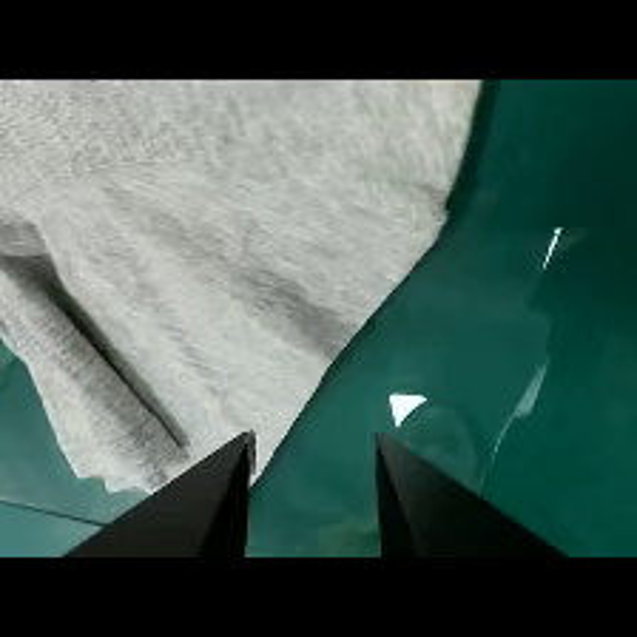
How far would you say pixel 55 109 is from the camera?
7.80 inches

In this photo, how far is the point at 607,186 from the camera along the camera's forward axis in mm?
155

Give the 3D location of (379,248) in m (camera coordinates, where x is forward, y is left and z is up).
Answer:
(0.186, -0.029, 0.030)

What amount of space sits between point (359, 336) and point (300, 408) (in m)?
0.04

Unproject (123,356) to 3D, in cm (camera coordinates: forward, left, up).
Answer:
(26.3, 6.2, -0.1)

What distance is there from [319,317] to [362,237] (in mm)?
34

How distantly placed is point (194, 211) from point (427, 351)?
0.279 ft

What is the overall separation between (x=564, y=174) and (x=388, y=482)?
0.280 ft

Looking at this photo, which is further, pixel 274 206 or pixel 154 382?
pixel 154 382

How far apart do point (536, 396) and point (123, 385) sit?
15.9cm

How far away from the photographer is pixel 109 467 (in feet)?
0.94

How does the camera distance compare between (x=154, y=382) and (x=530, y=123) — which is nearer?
(x=530, y=123)

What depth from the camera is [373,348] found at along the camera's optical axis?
21.2 cm

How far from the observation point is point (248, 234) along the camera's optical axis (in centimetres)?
20.1

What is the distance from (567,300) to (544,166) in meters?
0.04

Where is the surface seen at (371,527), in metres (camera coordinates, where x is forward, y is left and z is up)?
(0.272, -0.039, -0.073)

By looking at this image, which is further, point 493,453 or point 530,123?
point 493,453

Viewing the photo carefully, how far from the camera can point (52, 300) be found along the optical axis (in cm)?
25.5

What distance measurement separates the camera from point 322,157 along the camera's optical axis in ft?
0.58

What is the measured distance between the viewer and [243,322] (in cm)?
22.4

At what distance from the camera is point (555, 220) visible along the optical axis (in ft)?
0.54
